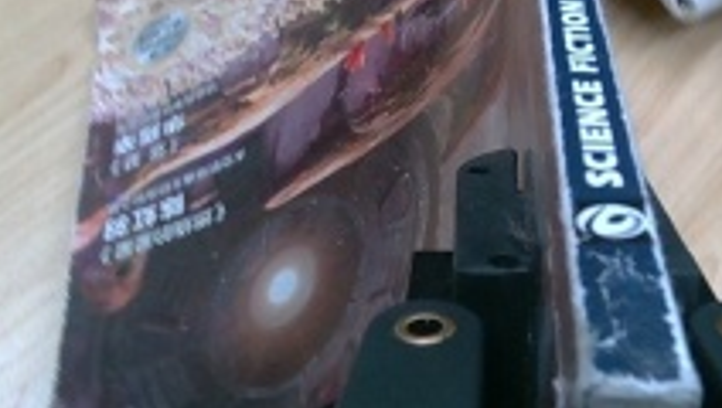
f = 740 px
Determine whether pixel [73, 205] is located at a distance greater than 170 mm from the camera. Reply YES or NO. YES.
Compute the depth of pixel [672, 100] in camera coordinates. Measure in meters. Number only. 0.292
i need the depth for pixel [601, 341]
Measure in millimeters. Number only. 60
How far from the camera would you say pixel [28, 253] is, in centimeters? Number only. 24.5
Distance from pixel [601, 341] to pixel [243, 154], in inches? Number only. 7.6
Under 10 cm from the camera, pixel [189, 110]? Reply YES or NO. NO.
